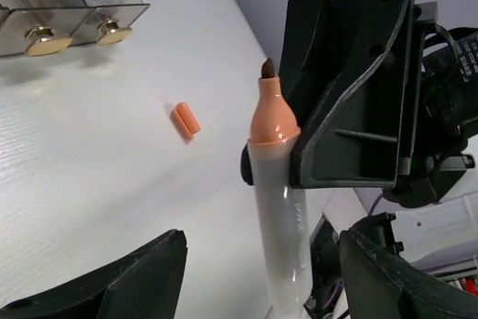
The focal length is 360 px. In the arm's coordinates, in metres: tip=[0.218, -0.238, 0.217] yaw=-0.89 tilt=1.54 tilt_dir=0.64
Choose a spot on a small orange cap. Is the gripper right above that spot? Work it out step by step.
Small orange cap: pixel (186, 120)
Spot straight below the gripper: (261, 236)
Error right in the image ≈ 0.067 m (measured in the arm's xy plane; from this camera angle, the point appears left of the landing spot)
Error up in the image ≈ 0.260 m
Image right, in the arm's axes = (cos(yaw), sin(yaw)) = (cos(-0.89), sin(-0.89)) = (0.629, -0.777)
Image up, in the arm's axes = (-sin(yaw), cos(yaw)) = (0.777, 0.629)
Move = error right × image right + error up × image up = 0.067 × (0.629, -0.777) + 0.260 × (0.777, 0.629) = (0.244, 0.111) m
New position = tip + move = (0.218, -0.238) + (0.244, 0.111) = (0.462, -0.127) m
Length of the move = √(0.244² + 0.111²) = 0.268 m
Lined up (within 0.02 m)? 0.268 ≥ 0.02, so no
